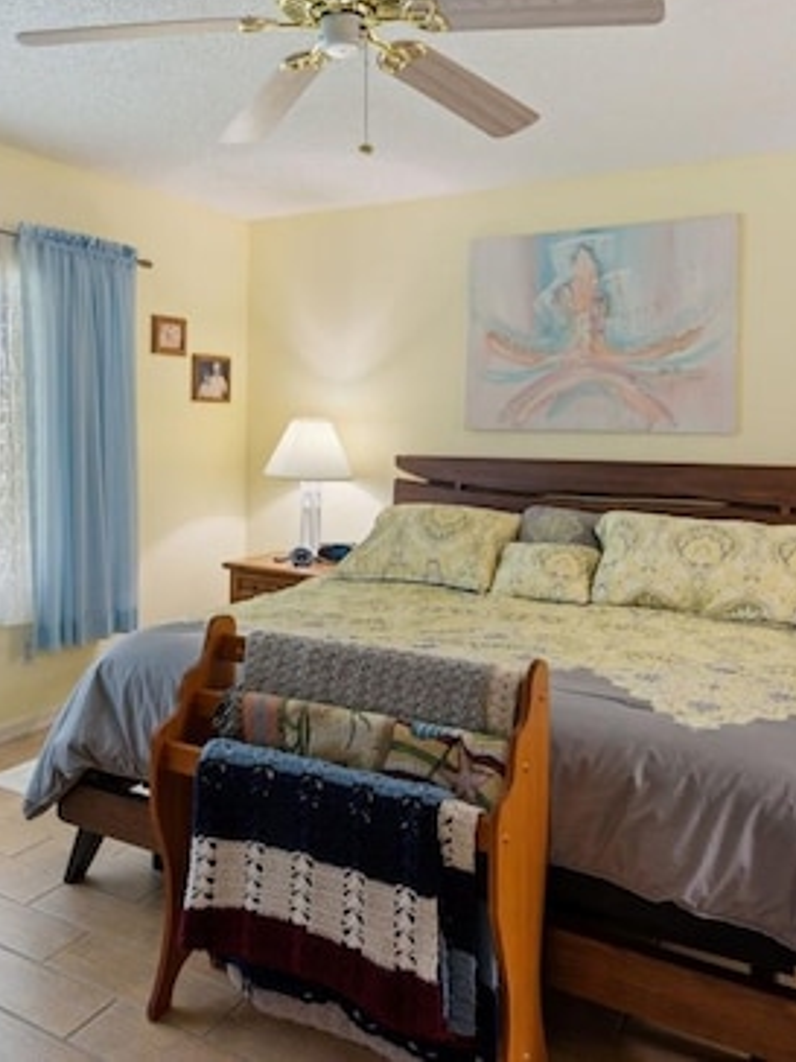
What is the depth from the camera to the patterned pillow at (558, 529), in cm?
350.1
